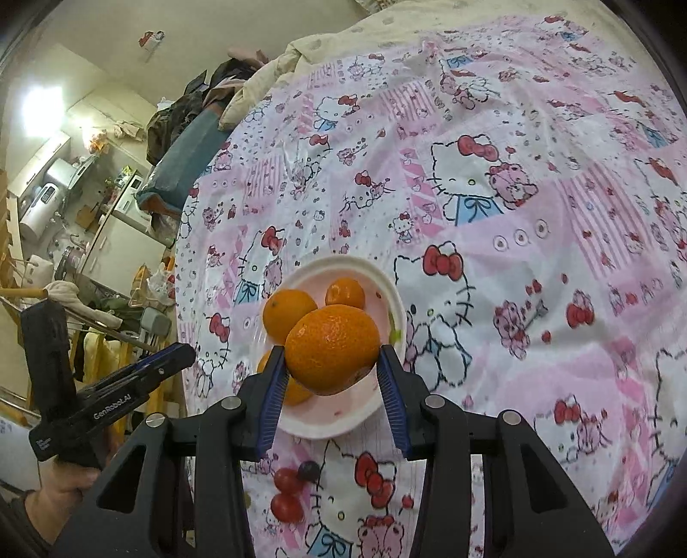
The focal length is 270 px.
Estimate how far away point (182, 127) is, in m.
0.653
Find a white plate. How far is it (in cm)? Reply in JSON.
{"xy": [335, 415], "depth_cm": 23.4}
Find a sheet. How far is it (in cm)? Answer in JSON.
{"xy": [504, 163], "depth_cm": 21.9}
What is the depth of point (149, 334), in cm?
162.7
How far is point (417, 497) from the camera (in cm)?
15.4
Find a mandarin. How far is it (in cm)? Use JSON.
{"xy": [332, 347], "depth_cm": 10.8}
